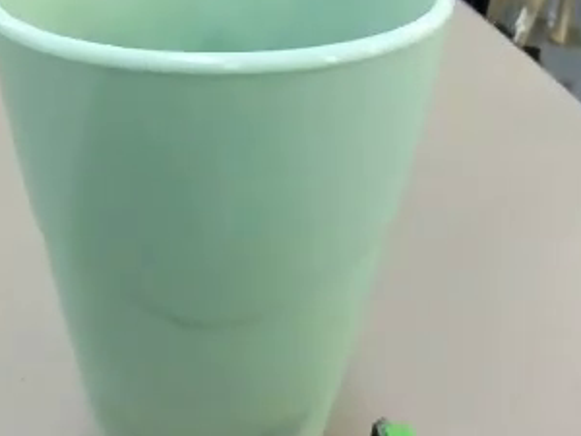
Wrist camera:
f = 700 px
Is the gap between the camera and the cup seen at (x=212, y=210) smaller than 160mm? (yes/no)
yes
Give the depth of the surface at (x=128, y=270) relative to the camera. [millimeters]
122
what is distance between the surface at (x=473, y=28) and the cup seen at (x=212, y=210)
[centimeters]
47.2
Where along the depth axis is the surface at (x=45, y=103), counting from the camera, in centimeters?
10.5
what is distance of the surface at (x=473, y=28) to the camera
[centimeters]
53.0
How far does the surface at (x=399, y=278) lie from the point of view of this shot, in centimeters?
30.0
